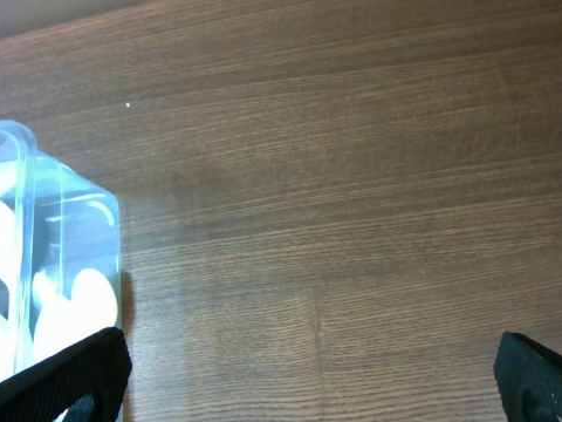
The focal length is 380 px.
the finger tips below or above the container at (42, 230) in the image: below
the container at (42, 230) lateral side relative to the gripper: left
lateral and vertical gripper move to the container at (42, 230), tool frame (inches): left by 8.4; down by 2.6
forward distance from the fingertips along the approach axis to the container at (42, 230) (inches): 7.4
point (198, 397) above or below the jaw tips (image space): below
